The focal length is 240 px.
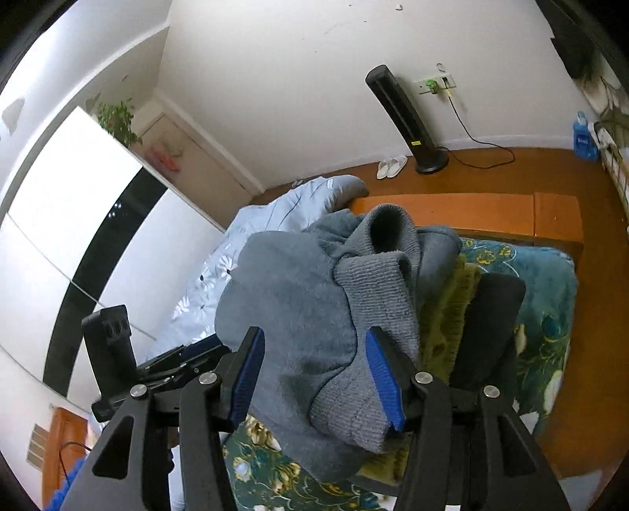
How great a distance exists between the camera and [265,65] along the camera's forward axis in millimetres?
1279

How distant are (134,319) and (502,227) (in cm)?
197.9

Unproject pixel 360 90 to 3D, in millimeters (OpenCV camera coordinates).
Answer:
(292, -1186, 1261)

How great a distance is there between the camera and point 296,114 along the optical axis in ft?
5.51

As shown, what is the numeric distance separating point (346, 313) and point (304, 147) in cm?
222.7

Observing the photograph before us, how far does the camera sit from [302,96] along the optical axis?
147.9 cm

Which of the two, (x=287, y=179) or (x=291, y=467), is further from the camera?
(x=287, y=179)

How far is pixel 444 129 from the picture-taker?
4.093 feet

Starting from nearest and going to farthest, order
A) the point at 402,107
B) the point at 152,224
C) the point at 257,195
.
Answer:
1. the point at 402,107
2. the point at 152,224
3. the point at 257,195

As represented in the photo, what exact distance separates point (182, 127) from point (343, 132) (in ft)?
6.54

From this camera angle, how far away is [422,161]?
1.42 m

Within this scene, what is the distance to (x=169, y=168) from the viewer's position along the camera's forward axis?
7.433ft

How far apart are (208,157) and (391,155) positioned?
2122 millimetres

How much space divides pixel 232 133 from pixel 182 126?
0.76 m

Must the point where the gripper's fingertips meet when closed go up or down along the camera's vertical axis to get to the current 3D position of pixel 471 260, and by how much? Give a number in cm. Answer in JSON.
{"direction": "up", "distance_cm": 5.7}

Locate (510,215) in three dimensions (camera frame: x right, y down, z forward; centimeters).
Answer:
(41.3, -11.9, 38.4)

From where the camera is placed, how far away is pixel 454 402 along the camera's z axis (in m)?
0.07

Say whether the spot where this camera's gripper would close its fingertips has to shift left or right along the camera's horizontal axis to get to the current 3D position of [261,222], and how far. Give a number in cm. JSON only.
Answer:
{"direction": "left", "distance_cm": 18.6}

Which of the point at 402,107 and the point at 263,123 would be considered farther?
the point at 263,123

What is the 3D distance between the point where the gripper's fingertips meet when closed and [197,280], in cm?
119.0

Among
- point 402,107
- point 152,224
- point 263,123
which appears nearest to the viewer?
point 402,107

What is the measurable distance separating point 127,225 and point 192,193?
1369mm

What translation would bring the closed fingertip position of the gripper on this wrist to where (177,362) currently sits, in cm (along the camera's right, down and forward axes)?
(-15.6, 6.6, 9.9)

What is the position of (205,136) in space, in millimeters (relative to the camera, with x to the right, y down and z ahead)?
(-1325, -1607, 2365)

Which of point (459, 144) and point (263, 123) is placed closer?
point (459, 144)

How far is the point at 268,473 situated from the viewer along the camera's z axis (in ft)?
1.26

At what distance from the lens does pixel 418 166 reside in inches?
58.23
